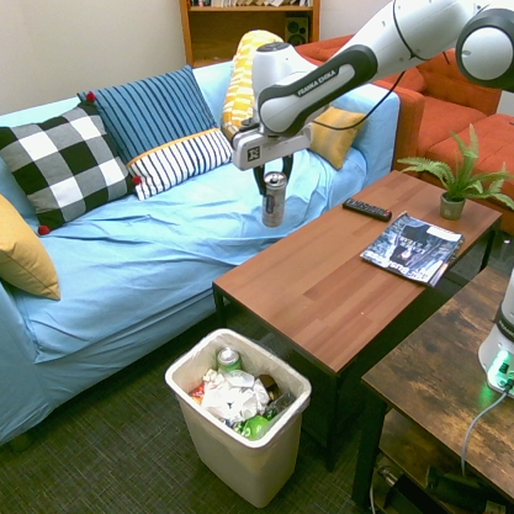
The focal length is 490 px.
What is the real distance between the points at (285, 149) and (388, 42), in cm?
40.0
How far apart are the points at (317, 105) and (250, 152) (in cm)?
25.2
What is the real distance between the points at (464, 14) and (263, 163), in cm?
53.7
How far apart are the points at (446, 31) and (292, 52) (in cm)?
33.1
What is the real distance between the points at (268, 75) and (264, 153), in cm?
18.1
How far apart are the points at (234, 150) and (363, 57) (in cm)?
38.1
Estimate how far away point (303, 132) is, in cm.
112.2
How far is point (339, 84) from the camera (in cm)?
81.9
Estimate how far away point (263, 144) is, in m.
1.070
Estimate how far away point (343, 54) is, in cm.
79.6
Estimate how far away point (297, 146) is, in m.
1.132
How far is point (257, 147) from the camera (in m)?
1.062
